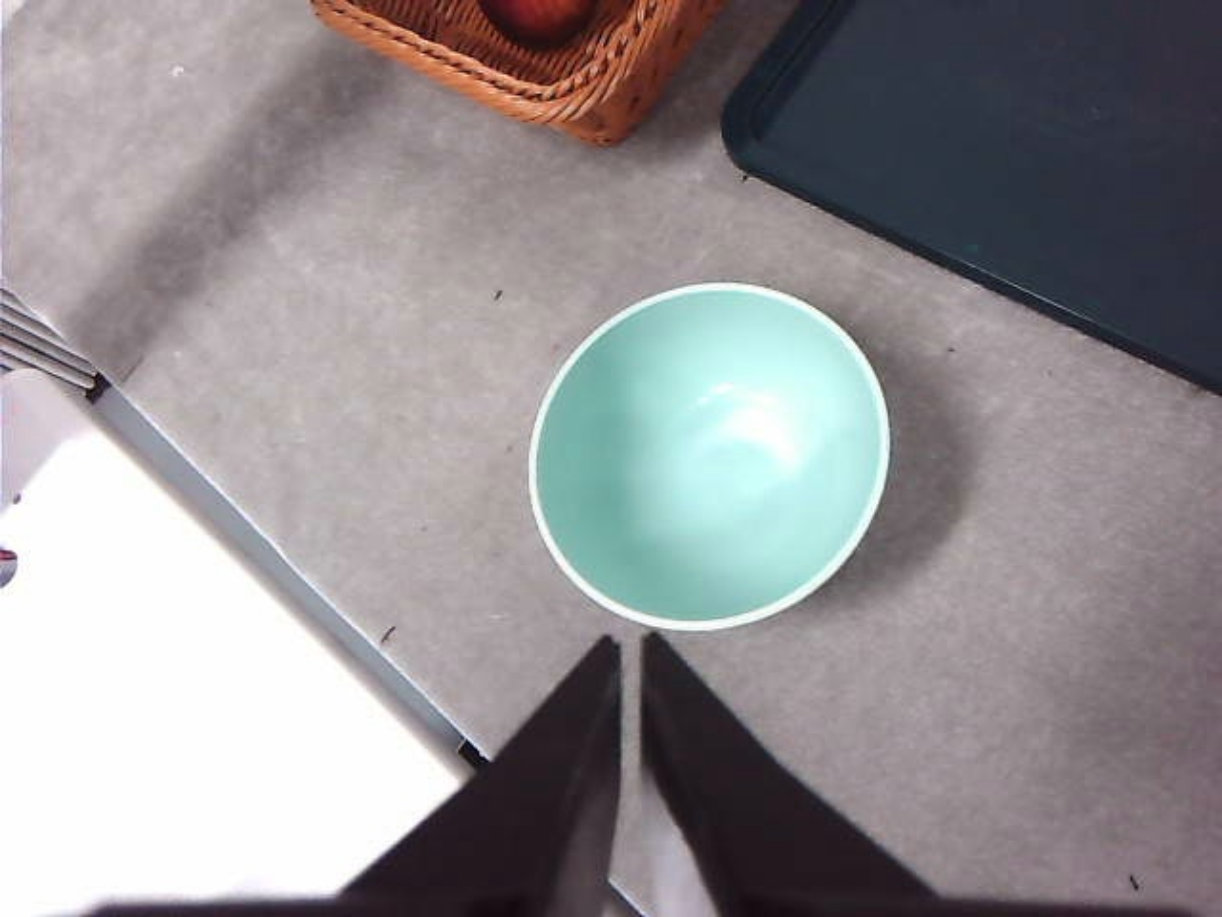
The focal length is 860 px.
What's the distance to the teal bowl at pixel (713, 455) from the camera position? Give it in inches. It's about 13.3in away.
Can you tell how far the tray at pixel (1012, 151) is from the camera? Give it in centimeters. The tray at pixel (1012, 151) sits about 33.4cm away.
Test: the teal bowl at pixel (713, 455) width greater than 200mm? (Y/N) N
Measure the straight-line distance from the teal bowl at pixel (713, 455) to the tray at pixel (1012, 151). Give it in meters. About 0.164m.
